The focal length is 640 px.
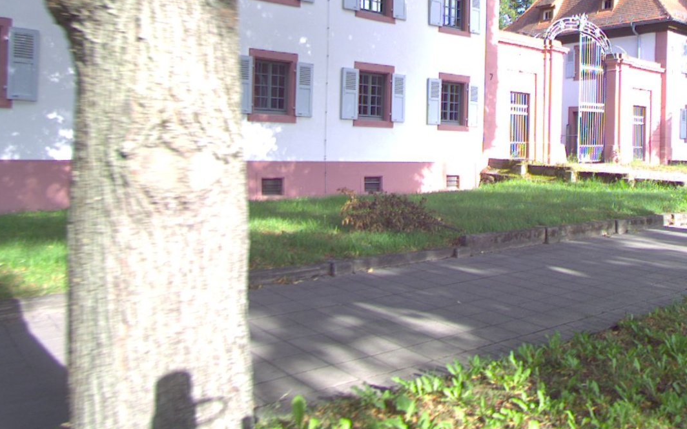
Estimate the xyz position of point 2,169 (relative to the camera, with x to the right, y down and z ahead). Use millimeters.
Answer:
(-6541, -869, 12999)

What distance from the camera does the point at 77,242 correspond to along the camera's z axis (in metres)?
7.70

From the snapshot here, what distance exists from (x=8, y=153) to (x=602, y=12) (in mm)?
26998

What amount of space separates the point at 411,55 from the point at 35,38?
9.93m

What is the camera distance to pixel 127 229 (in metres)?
8.78

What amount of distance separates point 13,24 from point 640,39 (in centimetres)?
2580

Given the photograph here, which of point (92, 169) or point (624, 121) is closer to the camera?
point (92, 169)

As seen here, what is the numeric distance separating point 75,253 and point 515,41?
1827 cm

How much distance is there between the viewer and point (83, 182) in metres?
13.8

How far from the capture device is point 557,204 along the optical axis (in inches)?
449

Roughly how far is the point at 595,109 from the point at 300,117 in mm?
14534

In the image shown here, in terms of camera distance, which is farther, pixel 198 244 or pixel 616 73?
pixel 616 73

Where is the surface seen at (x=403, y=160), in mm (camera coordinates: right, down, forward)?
(1794, -1528, 18771)

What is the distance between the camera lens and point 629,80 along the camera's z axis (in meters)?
25.5

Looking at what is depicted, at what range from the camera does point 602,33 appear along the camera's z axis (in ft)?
97.3

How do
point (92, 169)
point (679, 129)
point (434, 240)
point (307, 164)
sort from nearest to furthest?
point (434, 240) → point (92, 169) → point (307, 164) → point (679, 129)

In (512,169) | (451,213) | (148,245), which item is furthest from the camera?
(512,169)

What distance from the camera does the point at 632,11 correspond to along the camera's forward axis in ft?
93.4

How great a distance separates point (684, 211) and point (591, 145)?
2146 centimetres

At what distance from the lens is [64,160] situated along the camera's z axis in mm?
13570

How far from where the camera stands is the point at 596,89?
30.4 meters

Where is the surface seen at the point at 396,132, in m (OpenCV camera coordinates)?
(1.57, -2.30, 18.53)

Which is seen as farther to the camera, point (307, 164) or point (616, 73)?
point (616, 73)
